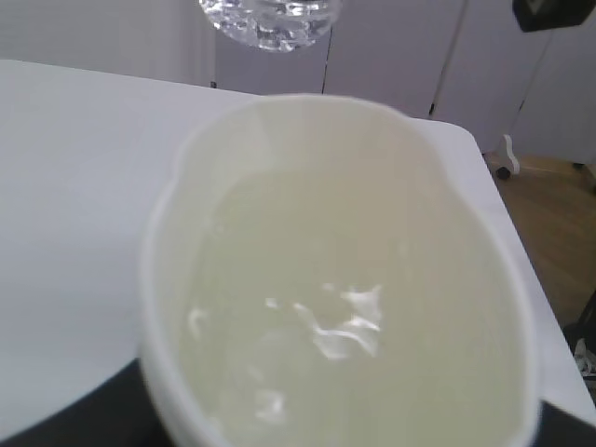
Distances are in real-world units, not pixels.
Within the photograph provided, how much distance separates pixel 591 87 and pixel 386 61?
0.80 m

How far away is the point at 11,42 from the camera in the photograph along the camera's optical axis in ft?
2.12

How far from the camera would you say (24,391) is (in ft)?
0.71

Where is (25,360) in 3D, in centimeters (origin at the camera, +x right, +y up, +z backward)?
(-13.6, -7.6, -23.0)

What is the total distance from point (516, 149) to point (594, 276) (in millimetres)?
628

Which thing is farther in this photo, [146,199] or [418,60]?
[418,60]

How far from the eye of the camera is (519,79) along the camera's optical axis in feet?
5.53

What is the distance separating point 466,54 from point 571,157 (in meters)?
0.71

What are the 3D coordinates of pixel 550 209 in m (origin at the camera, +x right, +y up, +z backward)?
(0.942, -0.006, -1.723)

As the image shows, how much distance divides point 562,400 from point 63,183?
0.36 m

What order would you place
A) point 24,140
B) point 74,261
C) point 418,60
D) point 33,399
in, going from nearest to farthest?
point 33,399 < point 74,261 < point 24,140 < point 418,60

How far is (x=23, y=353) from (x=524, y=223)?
1687 mm

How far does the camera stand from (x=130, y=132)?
0.42 metres

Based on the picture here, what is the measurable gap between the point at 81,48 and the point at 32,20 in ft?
0.41

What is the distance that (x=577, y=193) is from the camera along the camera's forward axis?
1842 millimetres

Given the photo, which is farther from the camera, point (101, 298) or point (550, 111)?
point (550, 111)

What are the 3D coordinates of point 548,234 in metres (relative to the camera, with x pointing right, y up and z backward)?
(0.864, -0.089, -1.597)

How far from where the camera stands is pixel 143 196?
0.34m

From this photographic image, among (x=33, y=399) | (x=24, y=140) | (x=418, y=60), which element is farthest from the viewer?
(x=418, y=60)

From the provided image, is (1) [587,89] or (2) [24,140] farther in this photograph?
(1) [587,89]

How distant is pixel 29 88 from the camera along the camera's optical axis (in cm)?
47.0

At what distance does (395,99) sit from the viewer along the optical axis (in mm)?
1671

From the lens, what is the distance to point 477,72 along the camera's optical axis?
1655 millimetres
